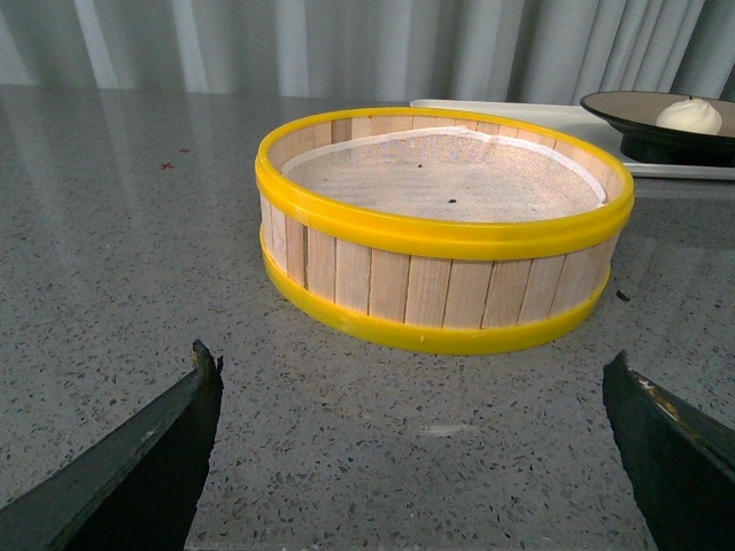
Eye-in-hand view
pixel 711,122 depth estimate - 43 cm.
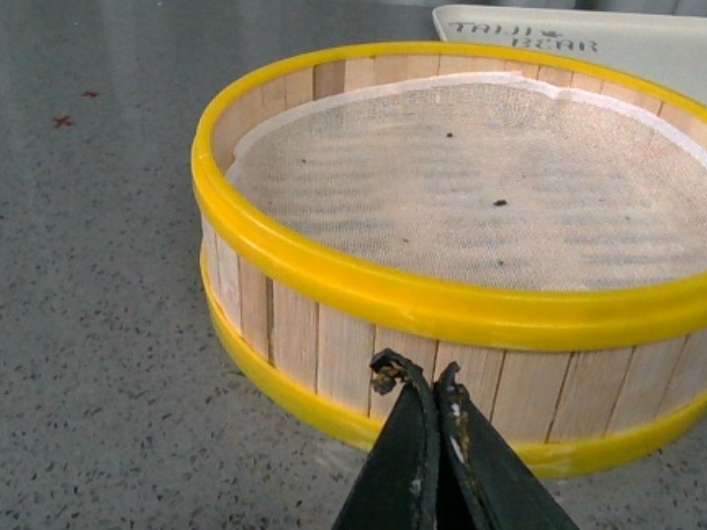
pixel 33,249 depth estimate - 28 cm.
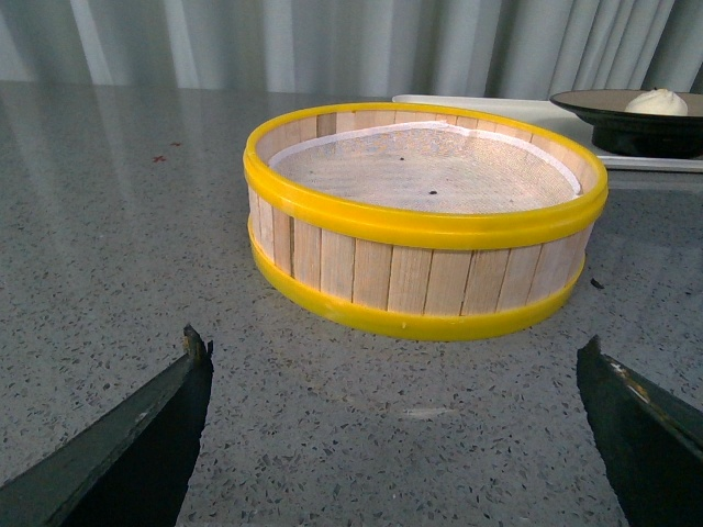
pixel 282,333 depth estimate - 22 cm.
